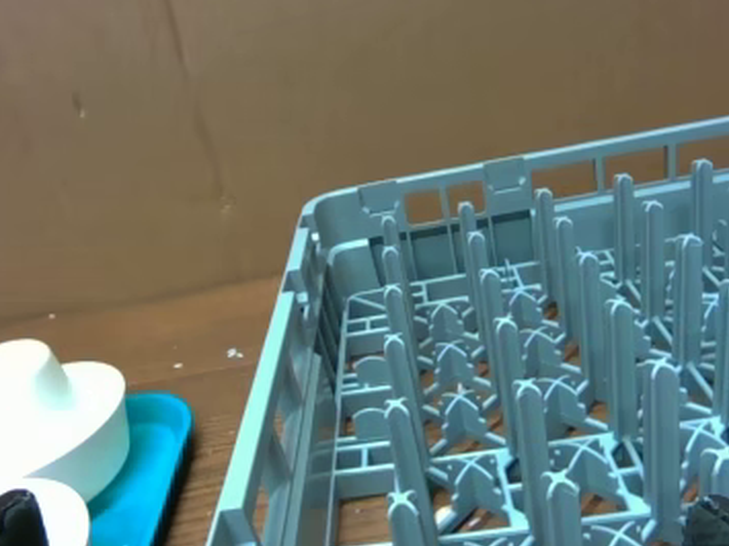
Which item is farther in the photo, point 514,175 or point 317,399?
point 514,175

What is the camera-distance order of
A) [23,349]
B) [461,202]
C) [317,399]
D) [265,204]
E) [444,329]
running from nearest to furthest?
[317,399] < [23,349] < [444,329] < [461,202] < [265,204]

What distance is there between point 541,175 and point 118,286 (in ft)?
1.358

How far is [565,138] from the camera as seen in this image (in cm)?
58.3

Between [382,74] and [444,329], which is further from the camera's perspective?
[382,74]

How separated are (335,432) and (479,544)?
0.127 meters

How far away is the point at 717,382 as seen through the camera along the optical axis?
32.6cm

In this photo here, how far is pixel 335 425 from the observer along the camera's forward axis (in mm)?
386

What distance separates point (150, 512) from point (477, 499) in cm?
18.1

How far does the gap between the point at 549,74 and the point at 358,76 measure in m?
0.160

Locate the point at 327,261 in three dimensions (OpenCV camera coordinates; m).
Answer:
(-0.027, -0.008, 0.484)

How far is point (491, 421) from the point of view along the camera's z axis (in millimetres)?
377

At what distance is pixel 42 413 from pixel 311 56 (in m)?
0.348

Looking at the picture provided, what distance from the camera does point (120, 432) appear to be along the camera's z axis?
39.3cm

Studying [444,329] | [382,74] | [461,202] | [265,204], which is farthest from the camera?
[265,204]

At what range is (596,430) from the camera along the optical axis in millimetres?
350

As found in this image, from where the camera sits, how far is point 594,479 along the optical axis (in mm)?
307

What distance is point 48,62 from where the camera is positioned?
563 mm

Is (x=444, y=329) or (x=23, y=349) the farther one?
(x=444, y=329)

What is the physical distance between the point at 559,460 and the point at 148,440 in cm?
25.8

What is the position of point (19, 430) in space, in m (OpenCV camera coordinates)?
(-0.191, 0.087, 0.366)

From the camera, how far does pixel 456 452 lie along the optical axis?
0.361 meters

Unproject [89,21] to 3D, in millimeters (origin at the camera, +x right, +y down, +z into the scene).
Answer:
(-226, -207, 547)
